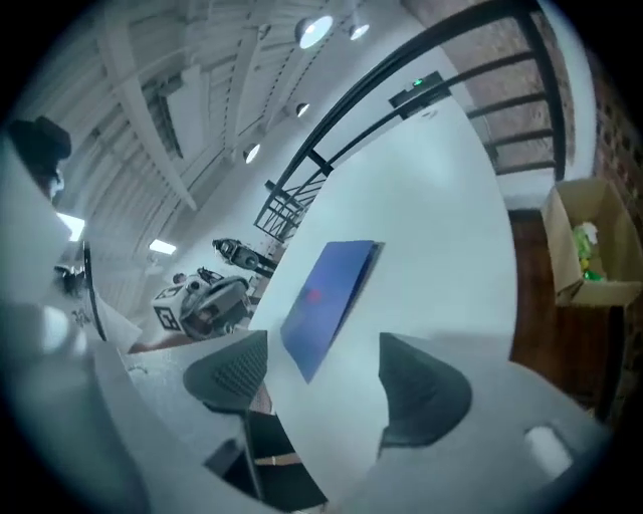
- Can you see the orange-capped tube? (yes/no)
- no
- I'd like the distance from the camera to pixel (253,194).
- 430 cm
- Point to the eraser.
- no eraser in view
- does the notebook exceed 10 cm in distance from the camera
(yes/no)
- yes
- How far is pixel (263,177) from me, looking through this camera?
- 440 cm
